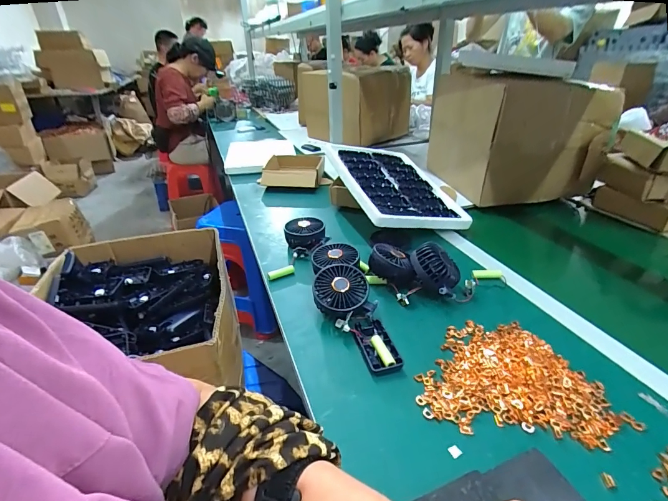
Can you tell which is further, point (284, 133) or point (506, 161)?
point (284, 133)

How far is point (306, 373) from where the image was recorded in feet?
1.564

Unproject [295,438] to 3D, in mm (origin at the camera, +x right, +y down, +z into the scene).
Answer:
(-29, 142, 268)

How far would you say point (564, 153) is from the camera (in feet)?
2.675

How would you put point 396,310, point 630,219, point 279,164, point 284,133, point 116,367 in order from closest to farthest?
point 116,367
point 396,310
point 630,219
point 279,164
point 284,133

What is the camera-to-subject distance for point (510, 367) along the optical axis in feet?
1.478

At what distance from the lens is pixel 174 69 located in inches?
74.02

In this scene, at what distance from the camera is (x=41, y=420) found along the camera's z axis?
0.167m

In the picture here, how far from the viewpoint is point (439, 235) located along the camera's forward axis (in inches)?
29.64

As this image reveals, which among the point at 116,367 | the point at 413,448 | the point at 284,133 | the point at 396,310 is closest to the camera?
the point at 116,367

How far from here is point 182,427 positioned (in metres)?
0.265

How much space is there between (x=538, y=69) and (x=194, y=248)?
2.703 feet

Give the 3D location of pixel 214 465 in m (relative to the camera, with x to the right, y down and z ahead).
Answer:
(-0.084, 0.150, 0.249)

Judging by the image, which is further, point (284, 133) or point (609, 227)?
point (284, 133)

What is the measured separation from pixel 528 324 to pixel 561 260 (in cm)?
46.2

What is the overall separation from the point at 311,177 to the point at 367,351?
660 mm

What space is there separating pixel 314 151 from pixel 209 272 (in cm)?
78.7

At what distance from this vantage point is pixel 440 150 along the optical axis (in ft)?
3.463

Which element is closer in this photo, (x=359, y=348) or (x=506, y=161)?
(x=359, y=348)

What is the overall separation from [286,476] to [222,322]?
0.259 metres

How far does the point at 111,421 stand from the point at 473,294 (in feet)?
1.709

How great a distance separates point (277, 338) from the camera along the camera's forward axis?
1458 millimetres

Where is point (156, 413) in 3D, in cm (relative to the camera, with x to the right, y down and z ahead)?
(-12.2, 11.2, 24.4)
